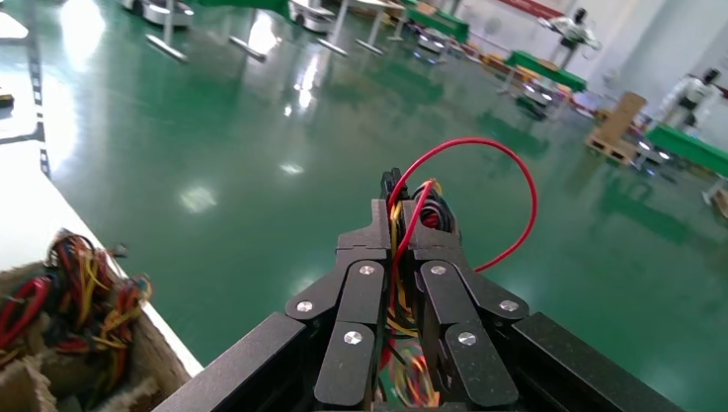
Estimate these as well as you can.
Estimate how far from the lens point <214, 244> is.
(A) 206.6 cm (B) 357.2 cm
(A) 206.6 cm
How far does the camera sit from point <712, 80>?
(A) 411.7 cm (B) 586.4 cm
(B) 586.4 cm
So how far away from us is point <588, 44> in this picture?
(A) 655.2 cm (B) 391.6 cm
(A) 655.2 cm
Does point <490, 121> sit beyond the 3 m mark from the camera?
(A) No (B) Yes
(B) Yes
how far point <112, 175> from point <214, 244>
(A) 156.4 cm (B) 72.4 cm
(B) 72.4 cm
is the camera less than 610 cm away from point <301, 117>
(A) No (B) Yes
(B) Yes
